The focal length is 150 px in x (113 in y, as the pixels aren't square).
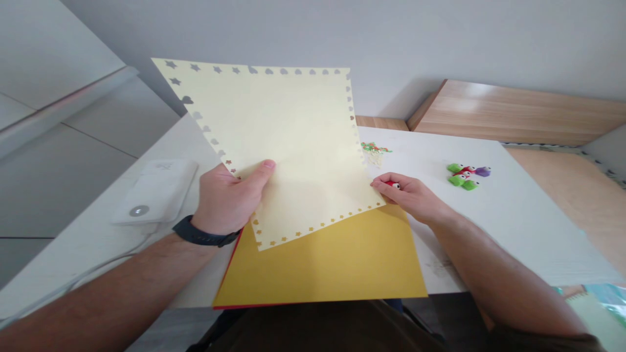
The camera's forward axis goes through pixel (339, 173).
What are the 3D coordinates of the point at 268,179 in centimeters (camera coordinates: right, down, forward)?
(-10.3, 1.2, 22.2)

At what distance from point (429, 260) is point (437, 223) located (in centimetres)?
11.2

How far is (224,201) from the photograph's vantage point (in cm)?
16.8

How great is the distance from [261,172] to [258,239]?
11.6 centimetres

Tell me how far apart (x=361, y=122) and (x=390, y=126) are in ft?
0.619

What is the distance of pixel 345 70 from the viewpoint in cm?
21.7

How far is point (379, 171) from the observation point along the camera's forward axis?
0.377 m

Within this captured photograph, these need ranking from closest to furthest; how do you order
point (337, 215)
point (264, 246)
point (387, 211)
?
point (264, 246) < point (337, 215) < point (387, 211)

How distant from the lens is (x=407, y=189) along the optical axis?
0.256 metres

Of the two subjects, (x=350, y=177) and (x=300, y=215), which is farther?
(x=350, y=177)

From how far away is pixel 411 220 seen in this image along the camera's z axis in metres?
0.307

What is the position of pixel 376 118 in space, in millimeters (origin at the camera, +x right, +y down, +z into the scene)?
(241, -468, 984)

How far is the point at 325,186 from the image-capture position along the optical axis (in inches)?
9.78

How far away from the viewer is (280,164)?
23.2cm

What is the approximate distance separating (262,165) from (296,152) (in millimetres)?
54

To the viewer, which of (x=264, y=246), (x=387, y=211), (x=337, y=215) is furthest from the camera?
(x=387, y=211)

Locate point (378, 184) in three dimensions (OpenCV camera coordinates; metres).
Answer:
(0.068, 0.024, 0.266)

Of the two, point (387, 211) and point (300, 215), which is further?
point (387, 211)

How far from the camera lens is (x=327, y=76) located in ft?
0.694

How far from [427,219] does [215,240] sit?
287 millimetres

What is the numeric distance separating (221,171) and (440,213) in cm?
31.1

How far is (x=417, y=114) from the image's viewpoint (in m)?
0.928
